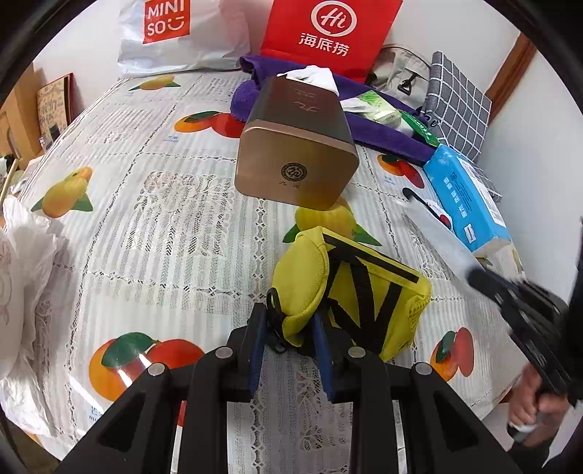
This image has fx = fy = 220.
The distance from the camera to point 197,181 comes out to 16.4 cm.
The distance from the camera to the yellow fabric pouch @ 349,287 comes out to 12.6 cm.
The distance from the camera to the fruit-print tablecloth @ 145,218 comes out to 13.7 cm.
The distance from the camera to the bronze tin box @ 297,145 comes out to 12.9 cm.
The distance from the camera to point 358,218 comes out to 19.1 cm.
